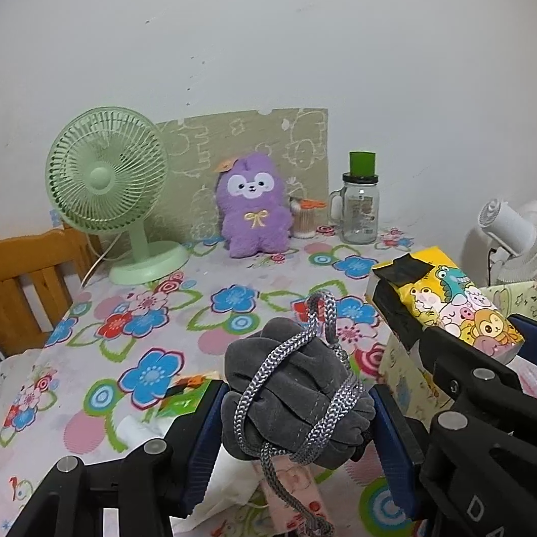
Operator: 8 cm: is the purple plush wider than that? Answer yes or no.
Robot: yes
Operator: Find which of the grey pouch and the purple plush lies farther from the camera.
Robot: purple plush
Operator: what depth is the pink packet at
Use cm.
Robot: 22.0
